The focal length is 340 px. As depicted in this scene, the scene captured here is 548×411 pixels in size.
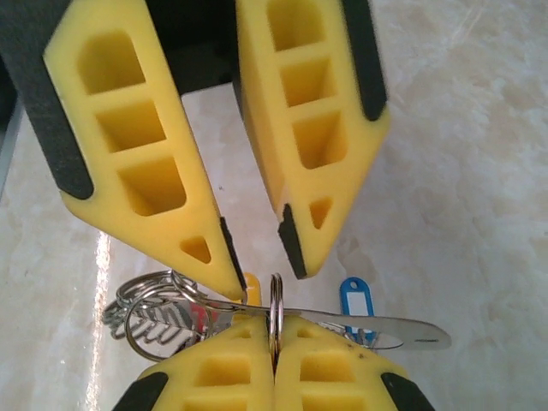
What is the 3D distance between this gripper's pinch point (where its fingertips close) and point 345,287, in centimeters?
17.1

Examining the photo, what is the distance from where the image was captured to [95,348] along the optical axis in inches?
8.86

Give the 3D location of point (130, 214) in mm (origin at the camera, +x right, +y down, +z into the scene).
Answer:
(-28, 1, 65)

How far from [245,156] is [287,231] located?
235 millimetres

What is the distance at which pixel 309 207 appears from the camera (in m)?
0.071

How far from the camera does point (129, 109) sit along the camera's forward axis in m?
0.063

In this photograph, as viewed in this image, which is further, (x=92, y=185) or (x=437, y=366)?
(x=437, y=366)

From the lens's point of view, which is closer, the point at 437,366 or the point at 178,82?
the point at 178,82

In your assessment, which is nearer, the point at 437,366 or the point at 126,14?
the point at 126,14

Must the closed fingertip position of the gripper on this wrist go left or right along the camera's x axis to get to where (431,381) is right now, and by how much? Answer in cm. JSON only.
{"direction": "right", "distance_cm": 10.8}

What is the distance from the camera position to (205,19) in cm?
9.5

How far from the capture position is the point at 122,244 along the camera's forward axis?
0.847 ft

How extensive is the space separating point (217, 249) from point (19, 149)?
1.017 ft

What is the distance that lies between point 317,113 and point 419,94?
337 mm

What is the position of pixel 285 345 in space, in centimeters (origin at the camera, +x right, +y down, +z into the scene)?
(0.2, 3.0, 7.4)

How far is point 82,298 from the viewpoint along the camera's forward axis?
238 millimetres

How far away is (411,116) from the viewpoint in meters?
0.340

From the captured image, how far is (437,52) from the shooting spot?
387 mm

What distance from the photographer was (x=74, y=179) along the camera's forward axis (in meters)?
0.062

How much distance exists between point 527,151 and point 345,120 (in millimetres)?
356

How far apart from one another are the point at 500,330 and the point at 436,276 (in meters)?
0.058

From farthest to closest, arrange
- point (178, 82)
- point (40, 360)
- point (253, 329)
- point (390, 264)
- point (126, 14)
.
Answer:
point (390, 264) > point (40, 360) > point (178, 82) > point (253, 329) > point (126, 14)

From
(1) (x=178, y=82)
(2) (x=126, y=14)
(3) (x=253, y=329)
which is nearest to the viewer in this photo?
(2) (x=126, y=14)

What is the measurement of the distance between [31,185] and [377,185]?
293 millimetres

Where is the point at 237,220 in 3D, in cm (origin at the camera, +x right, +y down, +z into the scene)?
(-3.0, 0.9, 27.4)

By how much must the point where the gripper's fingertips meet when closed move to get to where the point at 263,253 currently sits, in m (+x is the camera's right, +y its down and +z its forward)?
(-0.009, -0.001, 0.171)

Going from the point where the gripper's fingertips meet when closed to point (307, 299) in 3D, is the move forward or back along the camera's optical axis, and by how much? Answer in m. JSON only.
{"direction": "forward", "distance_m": 0.157}
